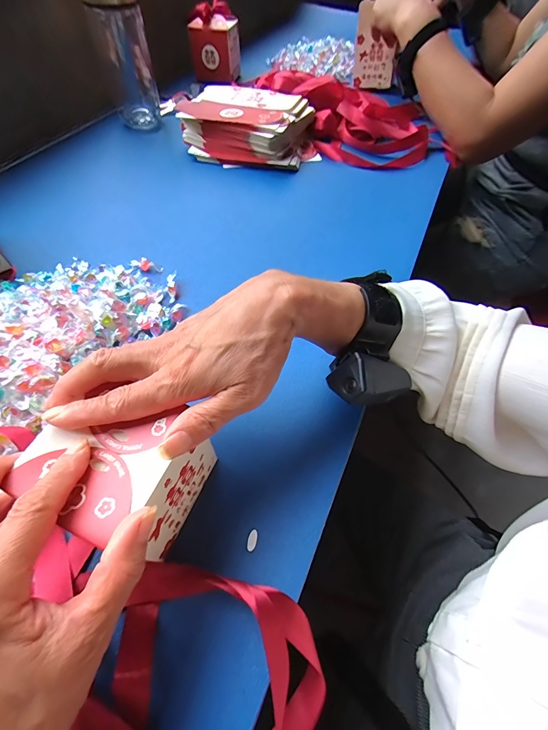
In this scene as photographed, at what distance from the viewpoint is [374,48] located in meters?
0.695

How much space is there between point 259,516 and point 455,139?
0.714 meters

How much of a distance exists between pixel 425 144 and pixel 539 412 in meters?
0.526

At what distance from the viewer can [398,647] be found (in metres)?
0.386

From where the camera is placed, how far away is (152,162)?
53.3 centimetres

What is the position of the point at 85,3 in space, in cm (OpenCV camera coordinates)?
(-27.3, -52.5, 47.3)

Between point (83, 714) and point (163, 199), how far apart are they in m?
0.515

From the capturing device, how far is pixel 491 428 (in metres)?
0.269

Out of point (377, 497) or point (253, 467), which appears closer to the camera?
point (253, 467)

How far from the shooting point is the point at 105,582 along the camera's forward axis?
0.467 feet

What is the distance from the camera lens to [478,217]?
2.583 feet

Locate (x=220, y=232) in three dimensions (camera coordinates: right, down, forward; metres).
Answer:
(-0.070, -0.173, 0.426)

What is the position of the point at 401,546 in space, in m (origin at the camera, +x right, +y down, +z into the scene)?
(0.201, 0.285, 0.513)

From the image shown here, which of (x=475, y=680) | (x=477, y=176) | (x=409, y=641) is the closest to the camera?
(x=475, y=680)

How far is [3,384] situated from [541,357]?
0.409 m

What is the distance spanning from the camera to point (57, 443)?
187 millimetres

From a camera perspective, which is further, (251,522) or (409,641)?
(409,641)

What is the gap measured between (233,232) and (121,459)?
13.27 inches

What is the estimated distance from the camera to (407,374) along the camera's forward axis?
264mm

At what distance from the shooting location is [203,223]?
0.434 meters

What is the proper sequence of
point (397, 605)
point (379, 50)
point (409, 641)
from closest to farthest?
point (409, 641) → point (397, 605) → point (379, 50)

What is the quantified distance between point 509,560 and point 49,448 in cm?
30.6

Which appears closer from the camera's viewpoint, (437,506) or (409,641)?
(409,641)
